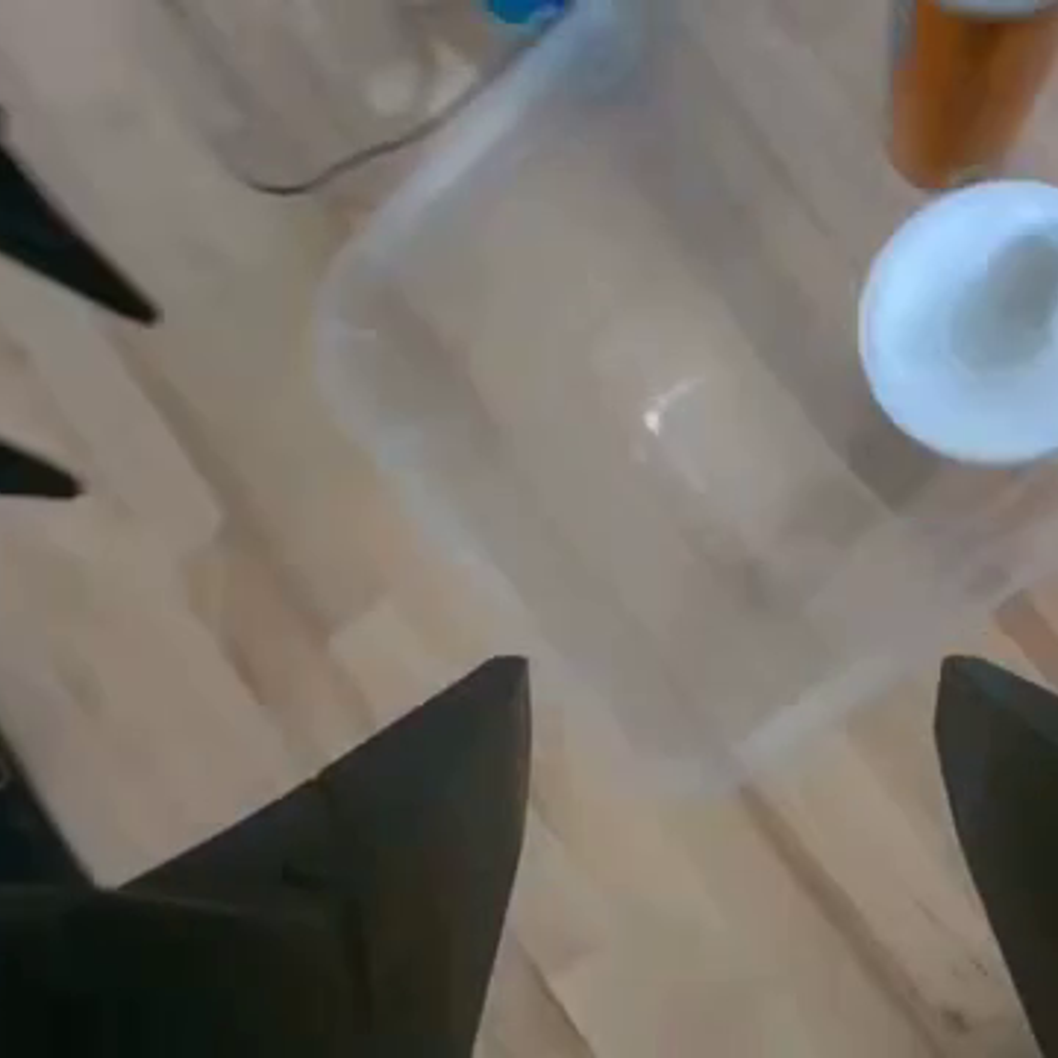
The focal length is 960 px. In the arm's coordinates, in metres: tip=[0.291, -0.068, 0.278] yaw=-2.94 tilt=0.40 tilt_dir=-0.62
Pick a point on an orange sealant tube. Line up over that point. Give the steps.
Orange sealant tube: at (974, 45)
Where the gripper would land: (876, 531)
Offset right in the image ~ 0.029 m
Offset up in the image ~ 0.124 m
Image right, in the arm's axes = (cos(yaw), sin(yaw)) = (cos(-2.94), sin(-2.94)) = (-0.980, -0.200)
Image up, in the arm's axes = (-sin(yaw), cos(yaw)) = (0.200, -0.980)
Move = offset right * image right + offset up * image up = 0.029 * (-0.980, -0.200) + 0.124 * (0.200, -0.980) = (-0.004, -0.127) m
Goal = tip + move = (0.291, -0.068) + (-0.004, -0.127) = (0.287, -0.195) m
Length of the move = sqrt((-0.004)**2 + (-0.127)**2) = 0.127 m
Lined up before the move (within 0.02 m)? 0.127 >= 0.02, so no
